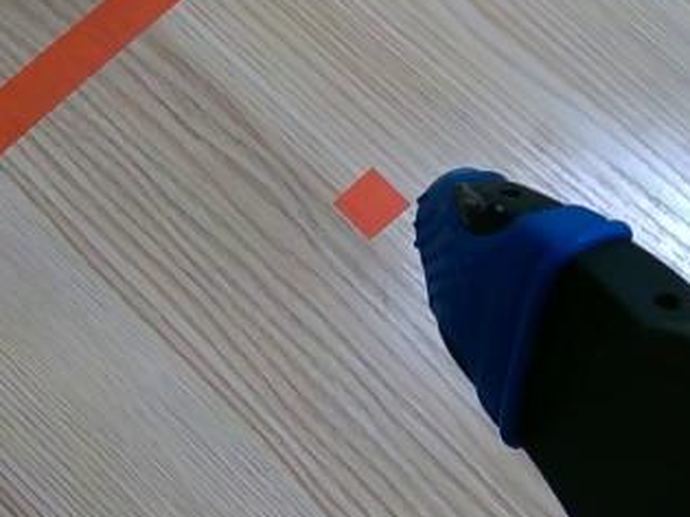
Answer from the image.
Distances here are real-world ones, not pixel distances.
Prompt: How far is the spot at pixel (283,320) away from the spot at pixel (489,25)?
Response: 5.5 inches

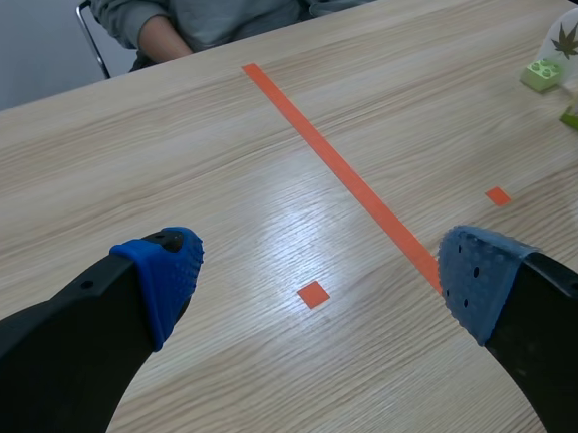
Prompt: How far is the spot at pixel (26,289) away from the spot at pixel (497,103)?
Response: 20.8 inches

